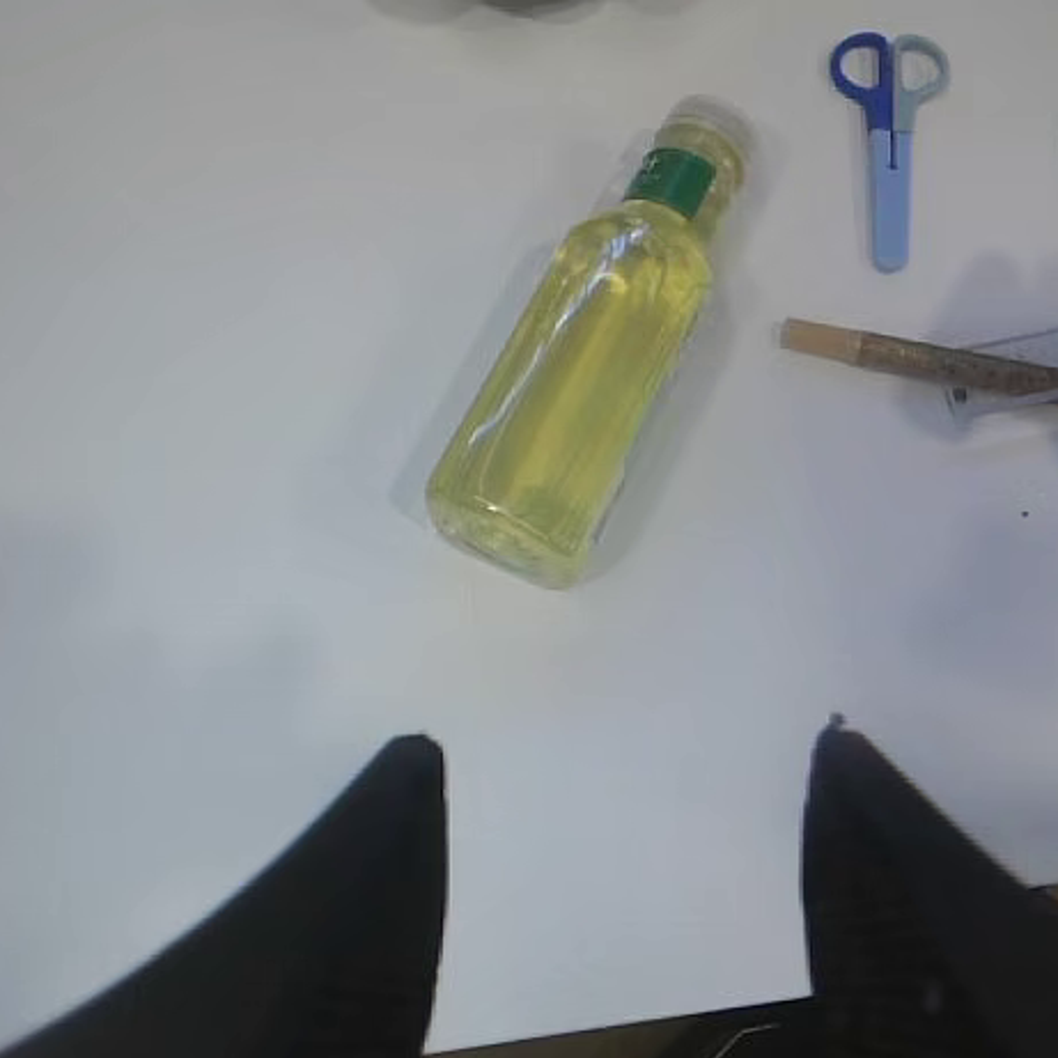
When the bottle located at (531, 469) is spotted before the blue scissors during a straight side-to-side glance across the photo, toward which side, right or left, is the glance moving?

Right.

Suppose the bottle located at (531, 469) is centered in the frame; which way should the camera turn to center the blue scissors instead, right or left?

Right.

In pixel coordinates with the origin at the top-left and y increasing downward, which has the smaller y value: the blue scissors or the bottle located at (531, 469)?

The blue scissors.

